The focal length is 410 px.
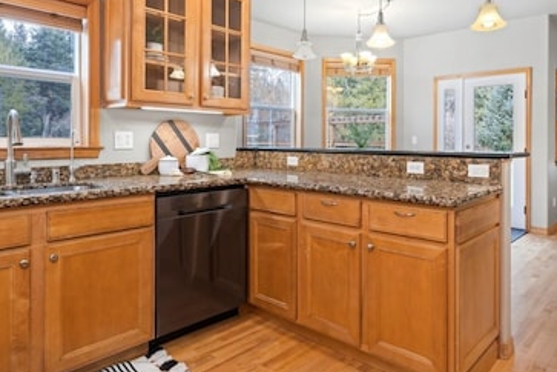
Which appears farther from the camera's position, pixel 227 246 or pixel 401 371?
pixel 227 246

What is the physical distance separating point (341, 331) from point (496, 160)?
1.22 m

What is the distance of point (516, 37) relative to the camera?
191 inches

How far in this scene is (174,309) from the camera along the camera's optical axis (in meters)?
2.45

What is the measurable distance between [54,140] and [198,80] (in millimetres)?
917

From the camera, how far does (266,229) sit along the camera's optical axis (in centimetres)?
262

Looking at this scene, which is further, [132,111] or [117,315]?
[132,111]

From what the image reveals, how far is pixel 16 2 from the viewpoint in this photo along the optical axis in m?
2.31

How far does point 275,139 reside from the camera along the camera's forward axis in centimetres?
545

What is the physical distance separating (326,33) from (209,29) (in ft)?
11.4

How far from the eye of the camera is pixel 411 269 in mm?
1913

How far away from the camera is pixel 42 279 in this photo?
1971 mm

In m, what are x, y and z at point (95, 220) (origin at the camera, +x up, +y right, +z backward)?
(-0.15, -0.85, -2.09)

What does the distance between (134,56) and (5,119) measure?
768mm

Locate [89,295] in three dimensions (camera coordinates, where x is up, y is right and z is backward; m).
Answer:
(-0.50, -0.88, -2.13)

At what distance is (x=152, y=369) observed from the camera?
229cm

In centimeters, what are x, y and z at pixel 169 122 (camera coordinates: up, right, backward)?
(46, -75, -298)

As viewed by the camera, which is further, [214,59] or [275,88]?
[275,88]

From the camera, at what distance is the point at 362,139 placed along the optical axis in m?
6.05

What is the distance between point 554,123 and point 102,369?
5471 millimetres

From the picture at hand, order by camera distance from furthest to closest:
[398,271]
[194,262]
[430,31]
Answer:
[430,31]
[194,262]
[398,271]

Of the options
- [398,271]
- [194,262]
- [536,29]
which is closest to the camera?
[398,271]

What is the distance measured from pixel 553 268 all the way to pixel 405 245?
2.65 meters
